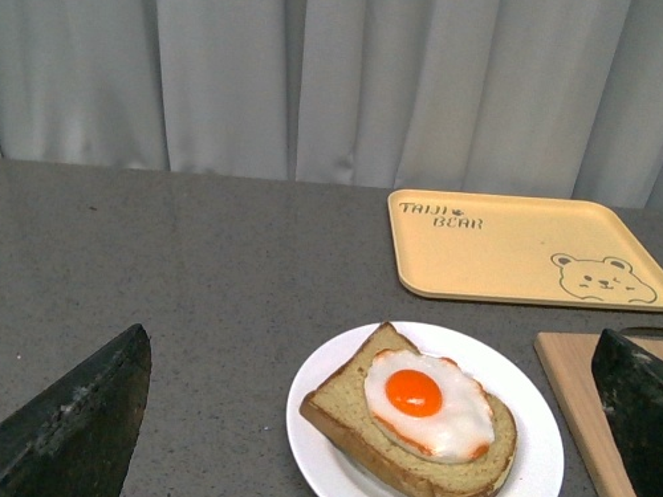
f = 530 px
farther item, the plate seen at (333, 480) vs the spot at pixel (306, 286) - The spot at pixel (306, 286).
measured depth of the spot at pixel (348, 273) - 586 millimeters.
the spot at pixel (503, 461) distance from lens - 357 millimeters.
